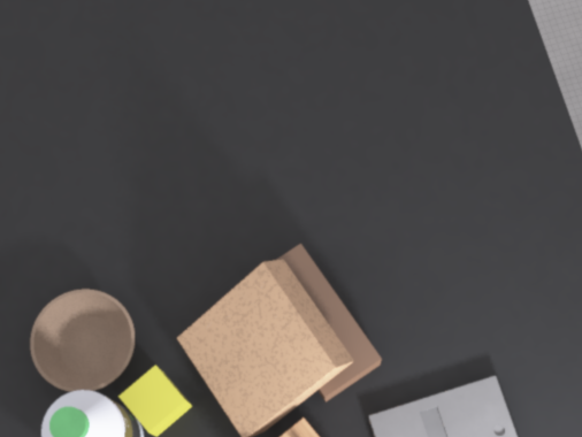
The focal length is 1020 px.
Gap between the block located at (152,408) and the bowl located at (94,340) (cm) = 1.9
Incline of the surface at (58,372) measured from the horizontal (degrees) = 54
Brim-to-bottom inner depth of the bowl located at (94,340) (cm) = 2.6
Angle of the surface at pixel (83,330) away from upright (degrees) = 90
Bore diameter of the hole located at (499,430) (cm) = 1.0
